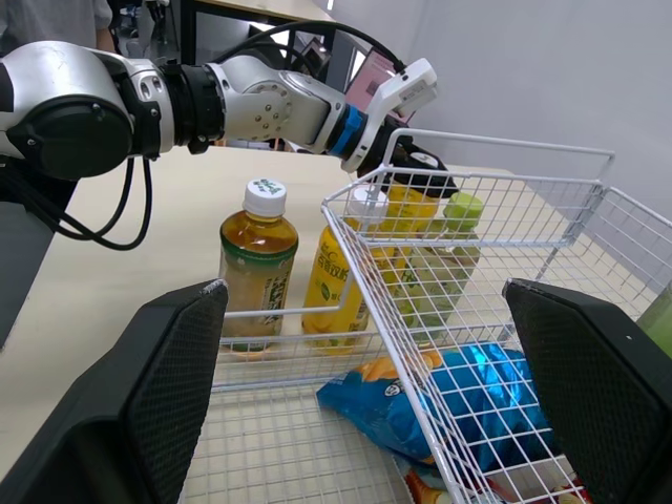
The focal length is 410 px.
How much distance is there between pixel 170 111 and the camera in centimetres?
28.1

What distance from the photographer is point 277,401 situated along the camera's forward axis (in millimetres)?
324

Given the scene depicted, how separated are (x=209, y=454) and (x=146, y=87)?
25.0cm

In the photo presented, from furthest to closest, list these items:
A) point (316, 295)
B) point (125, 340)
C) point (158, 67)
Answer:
point (316, 295)
point (158, 67)
point (125, 340)

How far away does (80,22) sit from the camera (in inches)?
42.45

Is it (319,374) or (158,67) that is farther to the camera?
(319,374)

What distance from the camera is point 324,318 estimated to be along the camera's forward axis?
34.3 cm

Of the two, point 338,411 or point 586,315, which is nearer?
point 586,315

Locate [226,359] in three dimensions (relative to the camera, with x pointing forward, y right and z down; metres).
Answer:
(0.349, -0.095, 0.090)

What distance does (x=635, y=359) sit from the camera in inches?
2.47

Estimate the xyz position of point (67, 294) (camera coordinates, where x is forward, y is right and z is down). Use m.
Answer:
(0.368, -0.245, 0.037)

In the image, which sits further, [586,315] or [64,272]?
[64,272]

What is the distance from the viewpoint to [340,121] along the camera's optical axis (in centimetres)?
35.1

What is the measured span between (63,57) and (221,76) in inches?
4.00

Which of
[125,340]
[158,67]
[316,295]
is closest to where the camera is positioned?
[125,340]

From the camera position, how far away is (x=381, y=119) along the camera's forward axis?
0.352 meters

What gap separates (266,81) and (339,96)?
7.6 cm

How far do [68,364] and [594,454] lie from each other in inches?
14.05

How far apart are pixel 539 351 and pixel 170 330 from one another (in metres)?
0.074

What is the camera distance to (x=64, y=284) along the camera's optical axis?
1.238 ft

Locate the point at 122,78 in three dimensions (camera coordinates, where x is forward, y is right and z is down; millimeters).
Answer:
(264, -140, -113)

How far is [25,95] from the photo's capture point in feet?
0.716

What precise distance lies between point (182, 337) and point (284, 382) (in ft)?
0.920
